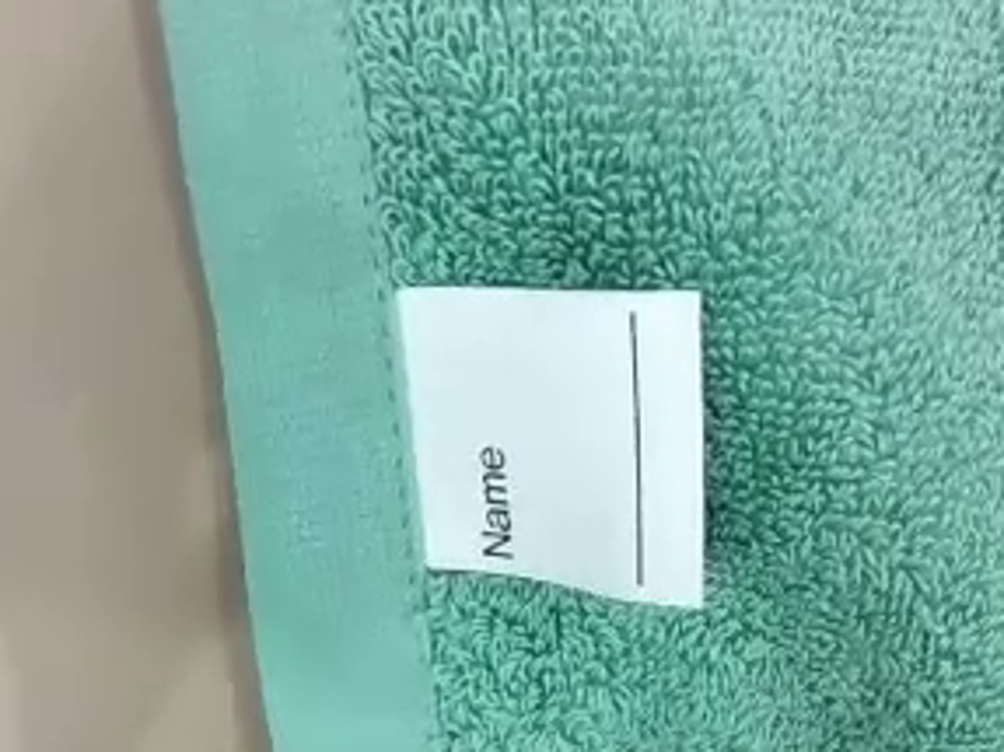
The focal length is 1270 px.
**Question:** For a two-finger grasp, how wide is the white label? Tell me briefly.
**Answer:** About 3.0 centimeters across.

